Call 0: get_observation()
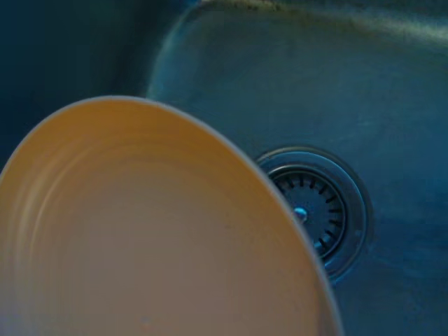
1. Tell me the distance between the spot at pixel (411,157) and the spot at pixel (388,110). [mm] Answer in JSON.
{"answer_mm": 43}
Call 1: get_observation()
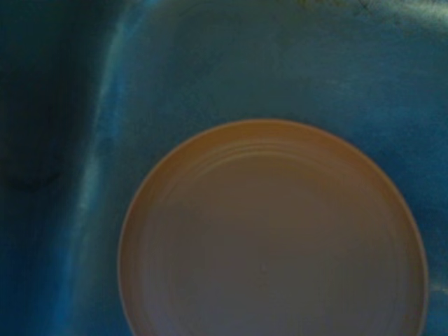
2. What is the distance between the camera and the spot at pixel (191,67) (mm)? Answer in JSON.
{"answer_mm": 293}
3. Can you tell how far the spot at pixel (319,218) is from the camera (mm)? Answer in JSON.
{"answer_mm": 260}
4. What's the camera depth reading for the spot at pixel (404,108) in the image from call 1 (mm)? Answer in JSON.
{"answer_mm": 261}
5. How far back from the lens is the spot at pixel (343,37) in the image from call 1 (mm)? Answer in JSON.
{"answer_mm": 268}
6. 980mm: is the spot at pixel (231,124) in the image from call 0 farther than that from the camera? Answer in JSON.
{"answer": false}
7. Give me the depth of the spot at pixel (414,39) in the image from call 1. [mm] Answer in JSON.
{"answer_mm": 259}
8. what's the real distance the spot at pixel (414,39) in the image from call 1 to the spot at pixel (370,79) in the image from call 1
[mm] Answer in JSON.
{"answer_mm": 34}
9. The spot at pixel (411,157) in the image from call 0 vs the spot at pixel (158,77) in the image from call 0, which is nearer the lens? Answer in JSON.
{"answer": "spot at pixel (411,157) in the image from call 0"}
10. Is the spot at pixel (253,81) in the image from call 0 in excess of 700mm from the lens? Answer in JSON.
{"answer": false}
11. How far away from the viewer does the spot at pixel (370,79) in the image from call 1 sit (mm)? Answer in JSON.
{"answer_mm": 265}
